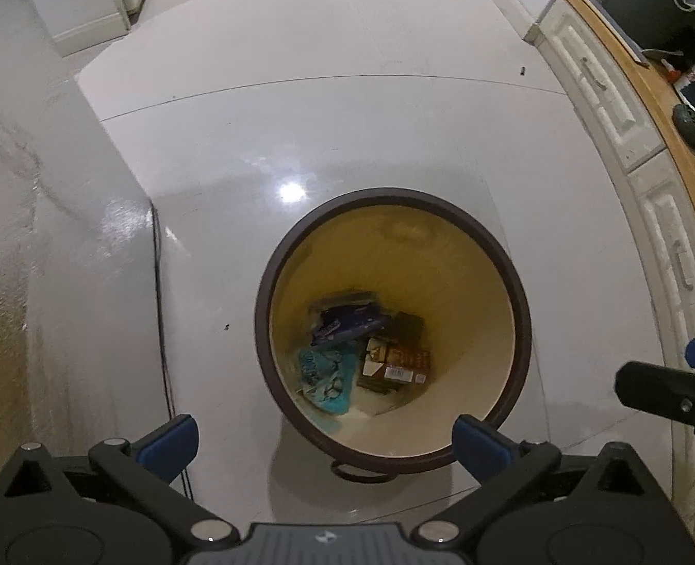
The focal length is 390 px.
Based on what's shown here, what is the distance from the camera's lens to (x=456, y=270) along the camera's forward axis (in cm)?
41.0

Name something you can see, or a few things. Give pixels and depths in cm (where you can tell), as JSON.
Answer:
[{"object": "dark blue packet", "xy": [349, 321], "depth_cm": 52.1}, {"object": "wooden countertop", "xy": [661, 123]}, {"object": "black cable", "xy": [162, 340]}, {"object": "teal wrapper", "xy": [326, 378], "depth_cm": 49.4}, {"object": "brown carton", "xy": [396, 363], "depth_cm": 49.7}, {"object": "round trash bin", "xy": [496, 262], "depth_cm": 35.1}]

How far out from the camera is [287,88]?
67.8 centimetres

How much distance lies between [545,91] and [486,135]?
31.4 centimetres

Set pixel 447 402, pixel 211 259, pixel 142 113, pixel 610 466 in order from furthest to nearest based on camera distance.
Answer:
pixel 142 113 > pixel 211 259 > pixel 447 402 > pixel 610 466

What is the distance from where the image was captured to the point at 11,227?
16.1 cm

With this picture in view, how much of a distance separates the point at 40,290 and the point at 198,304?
1.168 ft

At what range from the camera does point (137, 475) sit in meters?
0.07

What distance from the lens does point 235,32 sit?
712 mm

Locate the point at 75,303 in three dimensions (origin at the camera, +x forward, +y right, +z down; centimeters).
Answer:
(24.1, -20.7, 1.0)

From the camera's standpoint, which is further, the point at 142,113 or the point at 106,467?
the point at 142,113

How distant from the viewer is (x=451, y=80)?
755 mm

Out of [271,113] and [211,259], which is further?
[271,113]

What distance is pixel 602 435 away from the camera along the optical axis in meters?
0.59

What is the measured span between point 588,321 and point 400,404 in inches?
16.75

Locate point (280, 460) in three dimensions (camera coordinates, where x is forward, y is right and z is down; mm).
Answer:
(502, -95, 252)

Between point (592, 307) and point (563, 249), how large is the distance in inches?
5.08

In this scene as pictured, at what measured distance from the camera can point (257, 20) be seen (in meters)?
0.73
